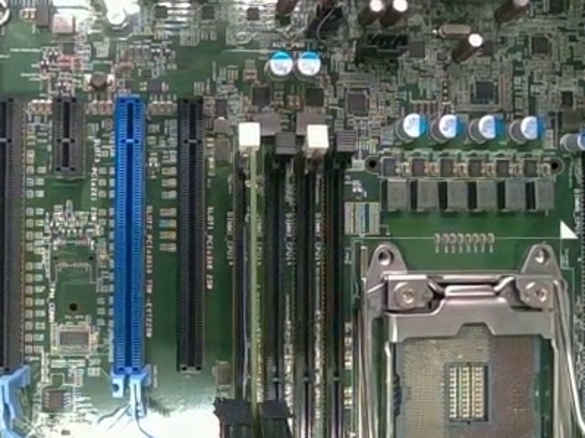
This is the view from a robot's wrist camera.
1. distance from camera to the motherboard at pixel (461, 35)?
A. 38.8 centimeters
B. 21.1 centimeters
B
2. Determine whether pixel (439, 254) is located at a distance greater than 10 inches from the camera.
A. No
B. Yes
A
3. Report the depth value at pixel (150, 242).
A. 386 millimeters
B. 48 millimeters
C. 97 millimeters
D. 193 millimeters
D
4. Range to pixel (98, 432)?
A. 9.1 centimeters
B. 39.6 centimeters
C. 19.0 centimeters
C
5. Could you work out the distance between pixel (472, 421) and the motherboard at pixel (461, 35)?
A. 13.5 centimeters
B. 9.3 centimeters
A
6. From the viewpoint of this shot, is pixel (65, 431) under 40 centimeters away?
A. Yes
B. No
A
